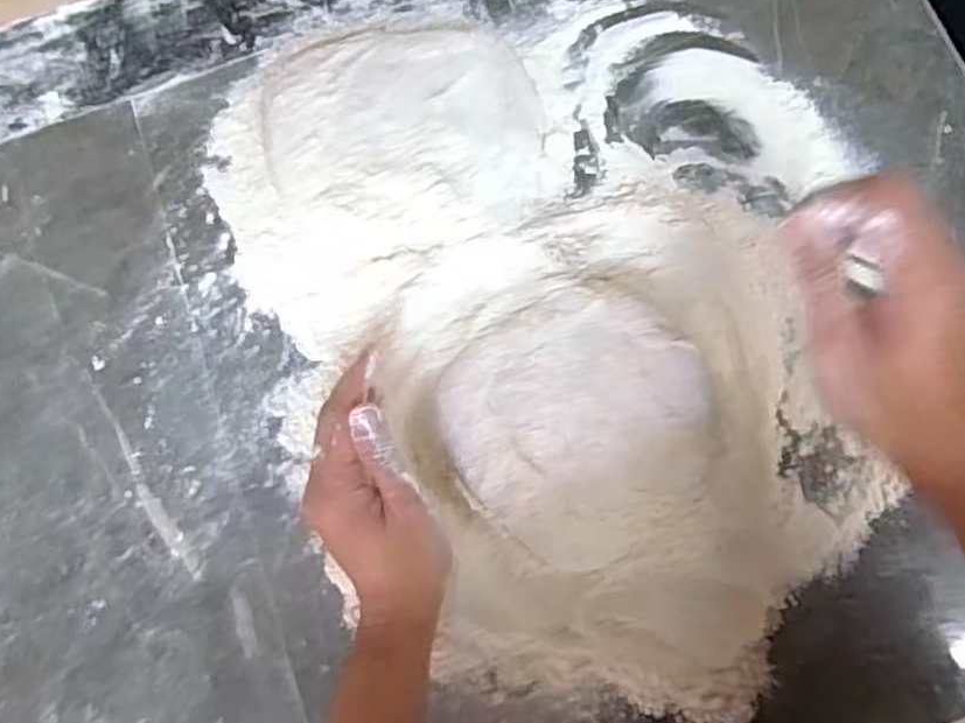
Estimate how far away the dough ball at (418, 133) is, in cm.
55.5
